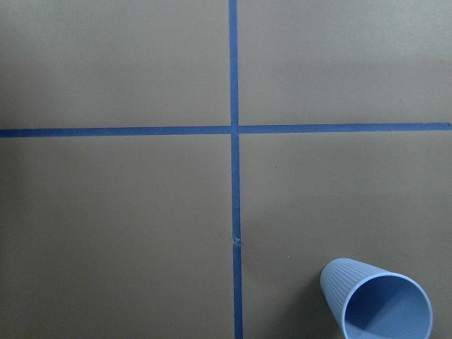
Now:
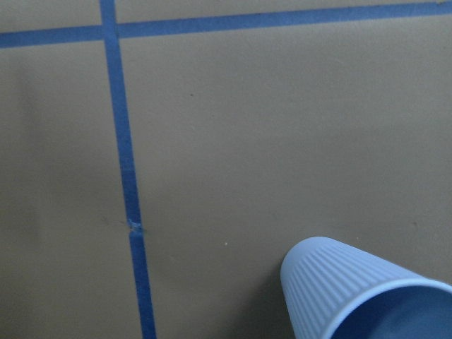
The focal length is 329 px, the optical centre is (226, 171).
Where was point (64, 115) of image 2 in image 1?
[204, 173]
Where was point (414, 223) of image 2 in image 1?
[406, 255]
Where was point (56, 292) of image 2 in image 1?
[187, 274]
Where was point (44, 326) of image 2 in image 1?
[178, 295]
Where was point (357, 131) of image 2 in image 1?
[372, 195]
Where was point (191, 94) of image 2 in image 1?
[275, 167]
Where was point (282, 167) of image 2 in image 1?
[325, 213]
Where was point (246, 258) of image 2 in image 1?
[300, 266]
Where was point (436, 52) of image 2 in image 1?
[422, 152]
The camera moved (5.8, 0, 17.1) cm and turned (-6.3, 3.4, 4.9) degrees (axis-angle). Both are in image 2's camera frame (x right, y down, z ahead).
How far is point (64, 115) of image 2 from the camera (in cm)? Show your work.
Match in image 1: (204, 173)
Lens distortion: small
Corrected for the turn = (204, 173) rotated by (6.3, -3.4, -4.9) degrees = (183, 139)
Disparity in x = 183 - 64 = 119 px
Pixels from centre = 183 - 226 = -43 px
Depth = (focal length × move right - pixels from centre × move ahead) / disparity = (329 × 5.8 - (-43) × 17.1) / 119 = (1908.2 - (-735.3)) / 119 = 2643.5 / 119 = 22.2 cm
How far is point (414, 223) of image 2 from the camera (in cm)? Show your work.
Match in image 1: (406, 255)
Lens distortion: small
Corrected for the turn = (406, 255) rotated by (6.3, -3.4, -4.9) degrees = (383, 202)
Disparity in x = 383 - 414 = -31 px
Pixels from centre = 383 - 226 = 157 px
Depth = (focal length × move right - pixels from centre × move ahead) / disparity = (329 × 5.8 - 157 × 17.1) / (-31) = (1908.2 - 2684.7) / (-31) = -776.5 / (-31) = 25.0 cm
